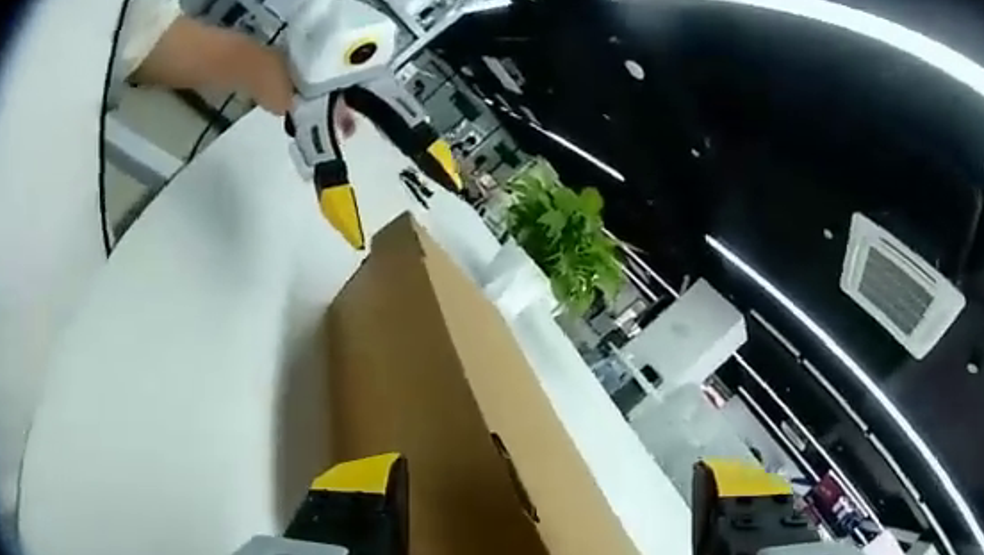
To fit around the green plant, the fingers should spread 0.186 meters.
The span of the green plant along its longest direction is 0.338 meters.
